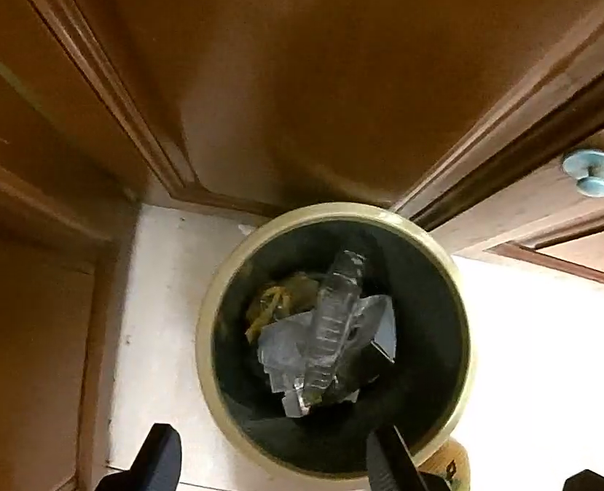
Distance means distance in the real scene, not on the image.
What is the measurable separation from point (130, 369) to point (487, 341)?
0.523 metres

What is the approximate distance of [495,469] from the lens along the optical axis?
1.915 feet

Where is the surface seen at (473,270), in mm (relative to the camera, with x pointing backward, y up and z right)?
(-619, -30, 250)

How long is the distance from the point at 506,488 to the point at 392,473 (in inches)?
25.95

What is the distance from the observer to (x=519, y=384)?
0.605m

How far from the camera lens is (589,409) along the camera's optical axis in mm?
607

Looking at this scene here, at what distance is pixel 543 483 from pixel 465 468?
0.580 feet

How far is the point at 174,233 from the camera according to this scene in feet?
2.007

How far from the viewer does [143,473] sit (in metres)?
0.089

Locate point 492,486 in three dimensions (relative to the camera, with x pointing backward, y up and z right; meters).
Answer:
(-0.579, -0.362, 0.306)

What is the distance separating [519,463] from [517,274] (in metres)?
0.300

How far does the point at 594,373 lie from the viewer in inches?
24.25

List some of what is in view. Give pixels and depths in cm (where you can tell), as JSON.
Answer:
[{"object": "floor", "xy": [171, 293], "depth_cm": 60.6}, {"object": "crushed bottle", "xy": [331, 322]}]

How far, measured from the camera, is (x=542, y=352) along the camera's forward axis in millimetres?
615

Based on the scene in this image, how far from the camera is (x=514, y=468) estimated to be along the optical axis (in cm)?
58.6
